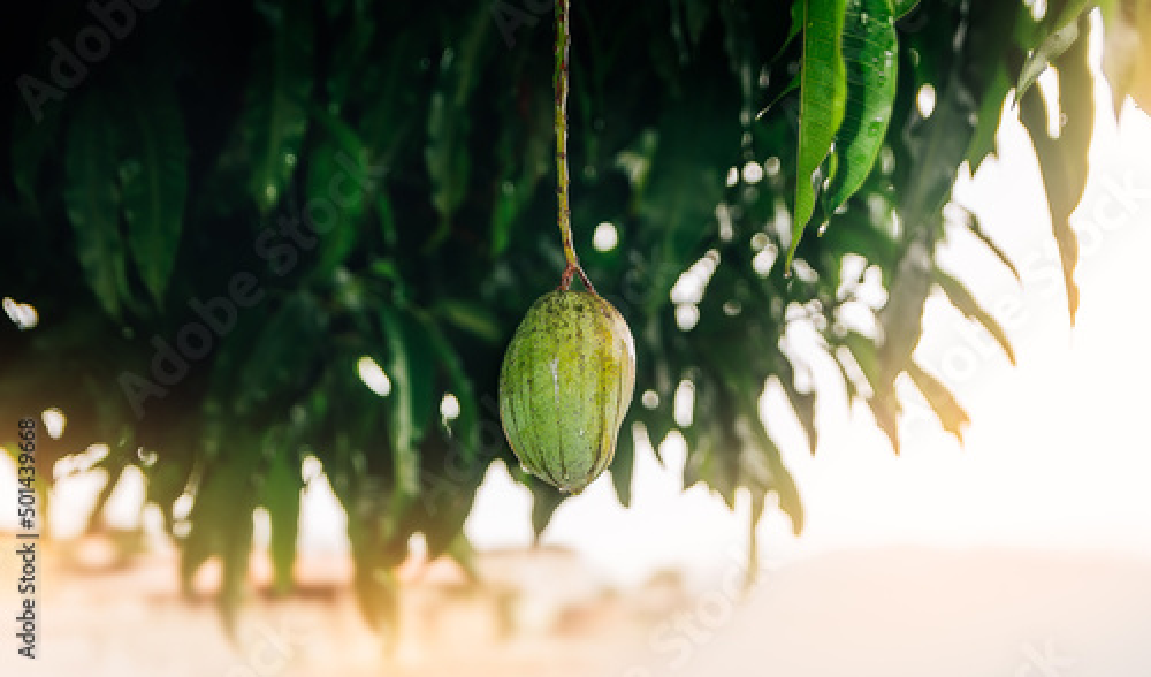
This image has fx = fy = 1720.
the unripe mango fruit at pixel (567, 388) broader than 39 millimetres Yes
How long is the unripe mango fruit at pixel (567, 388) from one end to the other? ~97 millimetres
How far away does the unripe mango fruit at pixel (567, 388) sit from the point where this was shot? ~854 millimetres
